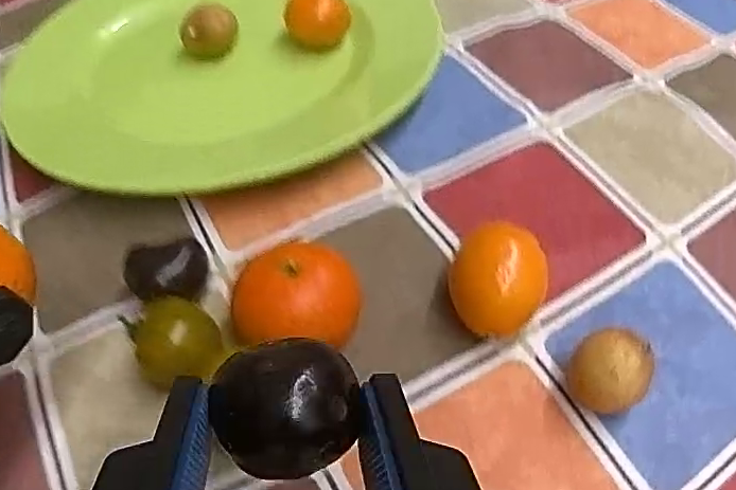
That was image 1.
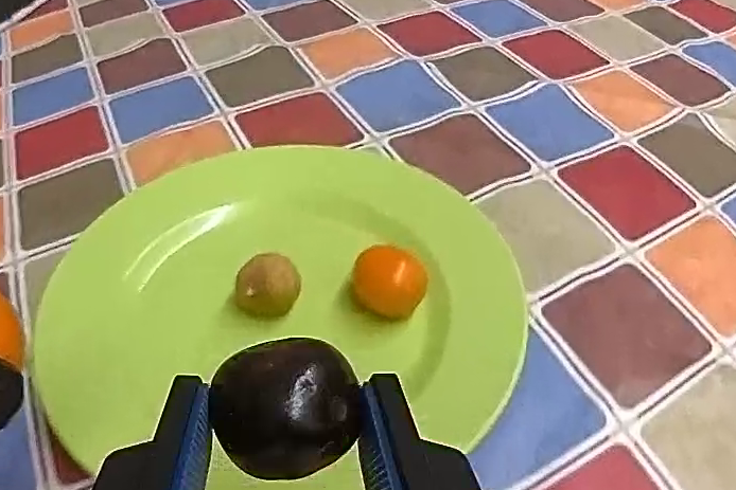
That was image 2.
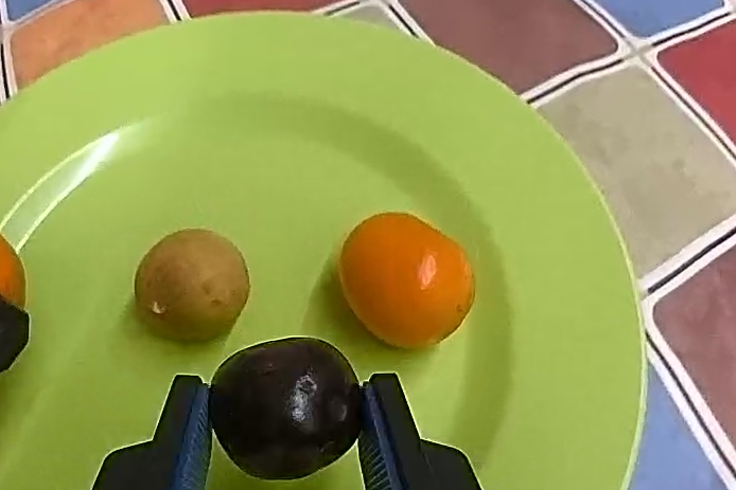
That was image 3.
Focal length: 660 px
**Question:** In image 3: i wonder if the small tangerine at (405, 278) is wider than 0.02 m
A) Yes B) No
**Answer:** A

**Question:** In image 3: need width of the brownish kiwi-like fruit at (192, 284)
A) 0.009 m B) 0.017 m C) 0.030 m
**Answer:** C

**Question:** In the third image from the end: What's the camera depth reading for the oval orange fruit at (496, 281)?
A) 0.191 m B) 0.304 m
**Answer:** A

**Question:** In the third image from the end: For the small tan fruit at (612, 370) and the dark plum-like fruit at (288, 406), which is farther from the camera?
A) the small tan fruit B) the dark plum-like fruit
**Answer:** A

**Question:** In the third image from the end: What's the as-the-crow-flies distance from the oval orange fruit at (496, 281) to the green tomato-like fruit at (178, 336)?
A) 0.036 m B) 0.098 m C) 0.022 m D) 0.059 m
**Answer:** B

